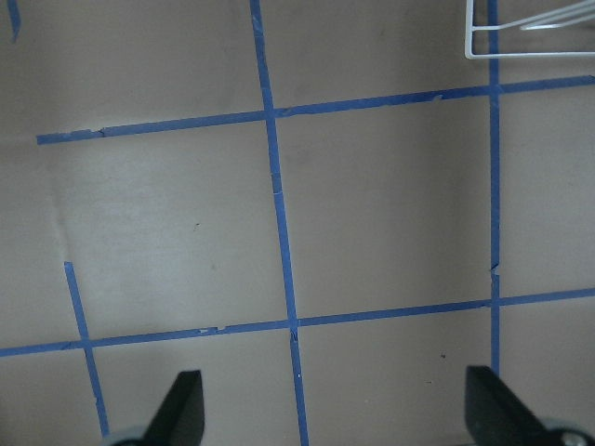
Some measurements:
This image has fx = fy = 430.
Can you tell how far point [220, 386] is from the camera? About 21 inches.
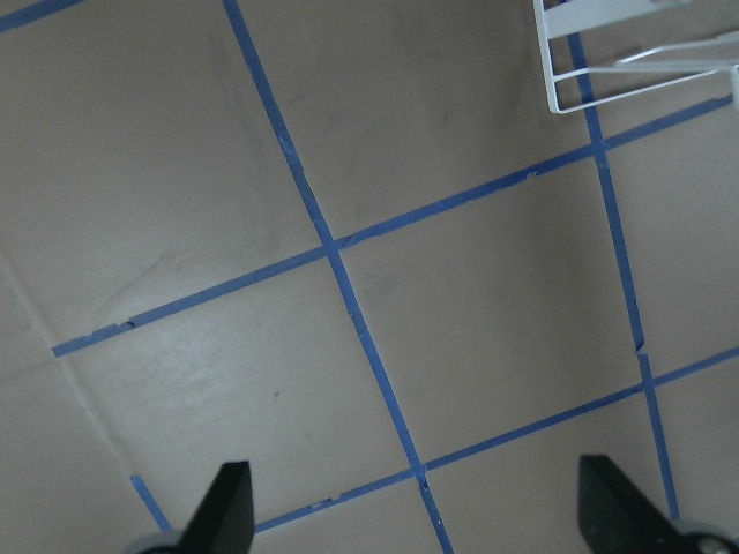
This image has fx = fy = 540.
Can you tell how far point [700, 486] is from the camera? About 22 inches.
